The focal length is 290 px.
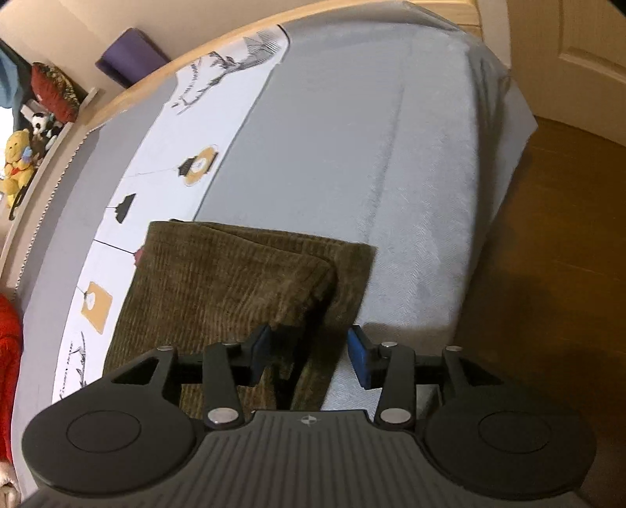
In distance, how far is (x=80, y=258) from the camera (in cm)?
45.4

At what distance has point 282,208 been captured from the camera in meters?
0.256

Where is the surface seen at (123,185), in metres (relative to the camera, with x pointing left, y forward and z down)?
(0.361, 0.461, -0.152)

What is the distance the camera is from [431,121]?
0.720 feet

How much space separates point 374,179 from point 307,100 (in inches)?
6.20

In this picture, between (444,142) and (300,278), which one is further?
(444,142)

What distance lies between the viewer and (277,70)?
36.6cm

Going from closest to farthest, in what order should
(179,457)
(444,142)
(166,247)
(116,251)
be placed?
1. (179,457)
2. (444,142)
3. (166,247)
4. (116,251)

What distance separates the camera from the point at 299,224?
24.2cm

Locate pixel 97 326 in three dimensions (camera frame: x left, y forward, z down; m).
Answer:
(0.317, 0.340, 0.091)

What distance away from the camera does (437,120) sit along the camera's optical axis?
21.6 centimetres

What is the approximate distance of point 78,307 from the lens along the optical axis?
0.391m

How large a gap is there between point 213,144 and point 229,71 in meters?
0.212

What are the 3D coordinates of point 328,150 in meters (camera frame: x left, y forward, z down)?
(-0.016, 0.258, -0.107)

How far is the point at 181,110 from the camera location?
46.5 centimetres

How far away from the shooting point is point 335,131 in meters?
0.264

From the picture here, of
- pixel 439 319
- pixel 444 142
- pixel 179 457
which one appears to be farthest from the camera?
pixel 444 142

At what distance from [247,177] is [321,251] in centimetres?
15.0

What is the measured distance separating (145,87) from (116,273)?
607 millimetres

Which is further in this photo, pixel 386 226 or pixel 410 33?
pixel 410 33

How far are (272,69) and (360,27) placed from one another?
0.150m

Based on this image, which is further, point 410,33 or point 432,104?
point 410,33

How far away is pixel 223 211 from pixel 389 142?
17.7 centimetres
